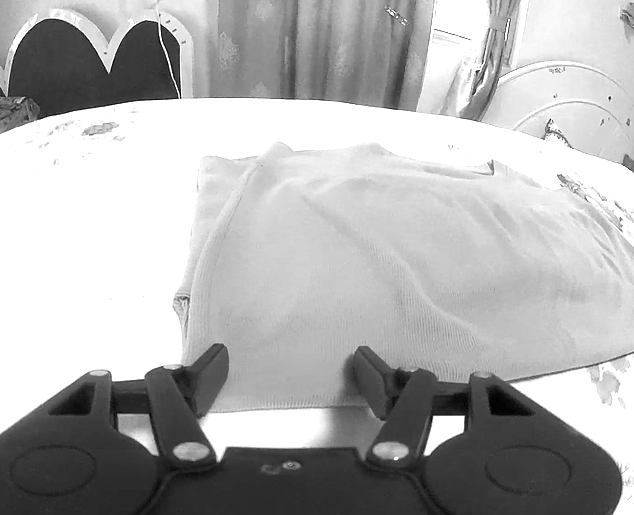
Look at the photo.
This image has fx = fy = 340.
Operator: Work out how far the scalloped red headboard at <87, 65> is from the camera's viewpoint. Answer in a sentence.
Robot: The distance between the lens and the scalloped red headboard at <87, 65> is 1.050 m.
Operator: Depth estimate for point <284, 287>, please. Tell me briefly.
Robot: In camera coordinates, point <284, 287> has a depth of 0.182 m.
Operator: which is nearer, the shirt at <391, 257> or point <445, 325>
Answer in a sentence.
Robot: Measured from the camera, the closer of the shirt at <391, 257> and point <445, 325> is point <445, 325>.
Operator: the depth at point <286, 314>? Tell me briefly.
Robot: From the lens, point <286, 314> is about 0.166 m away.
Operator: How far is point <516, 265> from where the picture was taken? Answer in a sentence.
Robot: In this image, the depth of point <516, 265> is roughly 0.219 m.
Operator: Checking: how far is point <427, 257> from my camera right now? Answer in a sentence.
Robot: From the viewpoint of this photo, point <427, 257> is 0.215 m away.
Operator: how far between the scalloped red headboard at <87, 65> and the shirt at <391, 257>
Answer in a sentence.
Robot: The real-world distance between the scalloped red headboard at <87, 65> and the shirt at <391, 257> is approximately 1.588 m.
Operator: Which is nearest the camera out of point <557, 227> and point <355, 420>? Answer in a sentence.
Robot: Comparing point <557, 227> and point <355, 420>, the smaller distance from the camera belongs to point <355, 420>.
